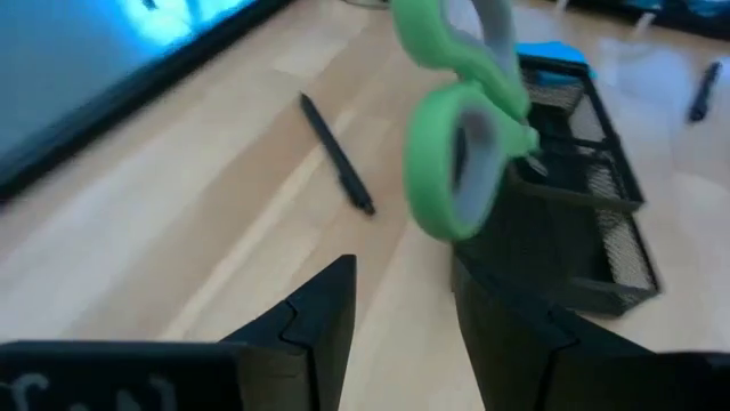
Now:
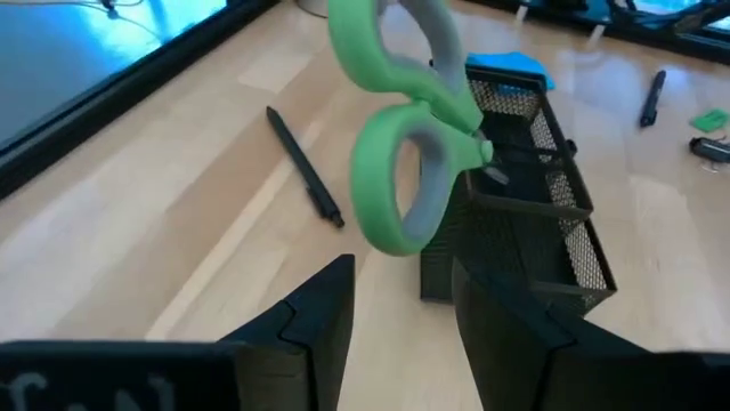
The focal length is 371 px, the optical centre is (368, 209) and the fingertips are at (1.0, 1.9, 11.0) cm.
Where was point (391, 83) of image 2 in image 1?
[447, 61]
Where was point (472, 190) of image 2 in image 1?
[517, 178]
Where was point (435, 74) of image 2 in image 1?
[489, 52]
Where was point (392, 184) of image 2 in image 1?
[446, 164]
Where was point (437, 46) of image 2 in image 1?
[489, 25]
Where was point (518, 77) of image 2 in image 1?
[564, 64]
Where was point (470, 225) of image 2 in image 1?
[509, 215]
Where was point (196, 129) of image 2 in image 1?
[230, 114]
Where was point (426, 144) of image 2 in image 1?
[476, 126]
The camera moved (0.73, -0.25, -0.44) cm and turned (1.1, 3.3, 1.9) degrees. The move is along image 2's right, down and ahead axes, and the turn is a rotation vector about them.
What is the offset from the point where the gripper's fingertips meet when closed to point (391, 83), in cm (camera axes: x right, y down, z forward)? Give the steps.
Match in image 1: (447, 61)
Lens distortion: small
Without the rotation = (447, 61) rotated by (-1.1, -3.3, -1.9) degrees = (420, 68)
Disparity in x = 420 - 391 = 29 px
Pixels from centre = 420 - 368 = 52 px
Depth = (focal length * move right - pixels from centre * move ahead) / disparity = (371 * 0.73 - 52 * (-0.44)) / 29 = (270.83 - (-22.88)) / 29 = 293.71 / 29 = 10.1 cm
Right of the camera = (x - centre x) * depth / focal length = (391 - 368) * 10.1 / 371 = 0.6 cm
Down from the camera = (y - centre y) * depth / focal length = (83 - 209) * 10.1 / 371 = -3.4 cm
Offset = (right, down, depth) - fingertips = (0.6, -3.4, 10.1) - (1.0, 1.9, 11.0) = (-0.4, -5.3, -0.9) cm
Is that point where the fingertips would close? no
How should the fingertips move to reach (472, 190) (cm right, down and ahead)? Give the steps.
Match in image 1: (517, 178)
Lens distortion: small
Without the rotation = (517, 178) rotated by (-1.1, -3.3, -1.9) degrees = (492, 181)
Disparity in x = 492 - 472 = 20 px
Pixels from centre = 492 - 368 = 124 px
Depth = (focal length * move right - pixels from centre * move ahead) / disparity = (371 * 0.73 - 124 * (-0.44)) / 20 = (270.83 - (-54.56)) / 20 = 325.39 / 20 = 16.3 cm
Right of the camera = (x - centre x) * depth / focal length = (472 - 368) * 16.3 / 371 = 4.6 cm
Down from the camera = (y - centre y) * depth / focal length = (190 - 209) * 16.3 / 371 = -0.8 cm
Offset = (right, down, depth) - fingertips = (4.6, -0.8, 16.3) - (1.0, 1.9, 11.0) = (3.6, -2.7, 5.3) cm
Is that point where the fingertips would close? no
